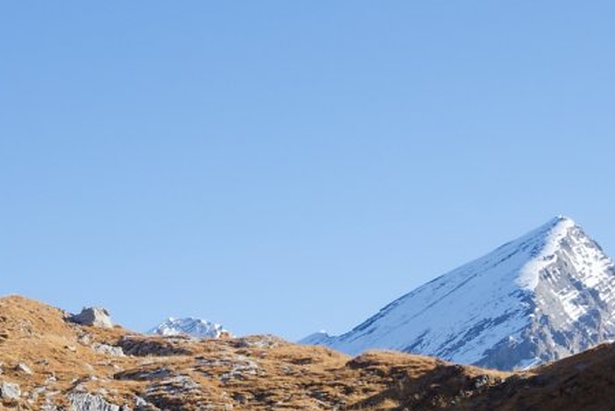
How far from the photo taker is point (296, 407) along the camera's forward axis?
76625 millimetres

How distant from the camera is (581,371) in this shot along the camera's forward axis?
63178mm

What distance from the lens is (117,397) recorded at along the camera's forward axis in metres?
76.5

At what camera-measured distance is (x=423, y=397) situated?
244ft

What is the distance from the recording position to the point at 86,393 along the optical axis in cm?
7526

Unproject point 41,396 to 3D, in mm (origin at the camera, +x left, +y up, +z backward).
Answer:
(19809, -14336, -75165)

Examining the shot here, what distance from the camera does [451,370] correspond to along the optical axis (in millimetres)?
77623

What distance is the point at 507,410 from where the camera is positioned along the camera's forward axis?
62.2 metres

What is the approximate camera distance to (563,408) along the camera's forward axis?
58.5 meters

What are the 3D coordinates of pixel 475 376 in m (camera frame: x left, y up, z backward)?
(-12.73, -12.90, -74.36)

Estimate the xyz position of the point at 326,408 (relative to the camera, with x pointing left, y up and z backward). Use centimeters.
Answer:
(-150, -1571, -7638)

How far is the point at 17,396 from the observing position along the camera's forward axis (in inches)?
2878
